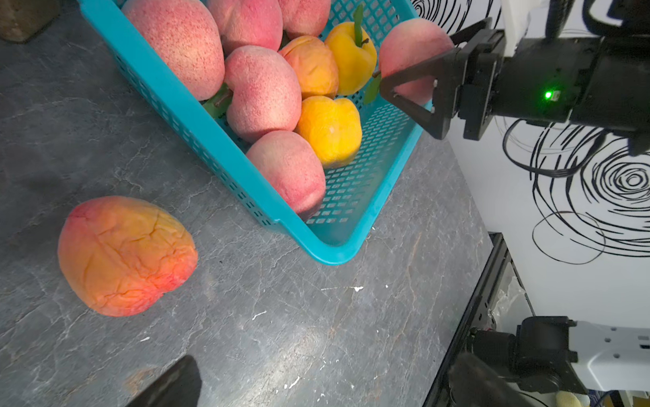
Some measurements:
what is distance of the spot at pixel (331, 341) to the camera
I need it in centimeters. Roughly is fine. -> It's 30 centimeters away.
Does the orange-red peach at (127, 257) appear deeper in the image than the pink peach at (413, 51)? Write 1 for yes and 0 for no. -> 0
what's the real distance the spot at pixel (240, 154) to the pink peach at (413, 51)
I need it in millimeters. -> approx 188 millimeters
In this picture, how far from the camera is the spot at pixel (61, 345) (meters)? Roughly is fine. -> Depth: 0.17 meters.
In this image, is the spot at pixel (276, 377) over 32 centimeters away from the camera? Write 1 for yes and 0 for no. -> 0
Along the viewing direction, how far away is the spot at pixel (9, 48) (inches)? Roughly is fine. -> The camera is 8 inches from the spot at pixel (9, 48).
